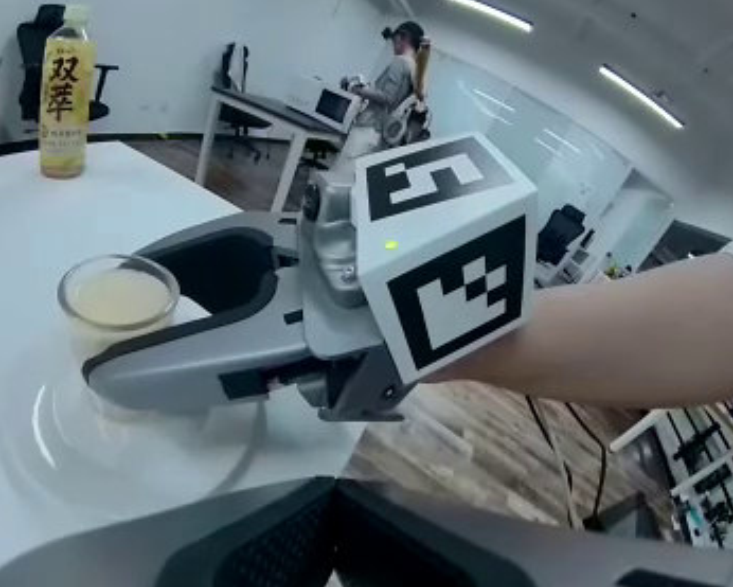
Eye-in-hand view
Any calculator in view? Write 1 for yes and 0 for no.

0

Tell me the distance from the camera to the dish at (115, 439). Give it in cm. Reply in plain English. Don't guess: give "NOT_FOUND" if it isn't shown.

I'd estimate 13.1 cm.

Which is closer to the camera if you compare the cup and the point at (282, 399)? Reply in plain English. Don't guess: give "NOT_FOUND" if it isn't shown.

It looks like the cup is nearer.

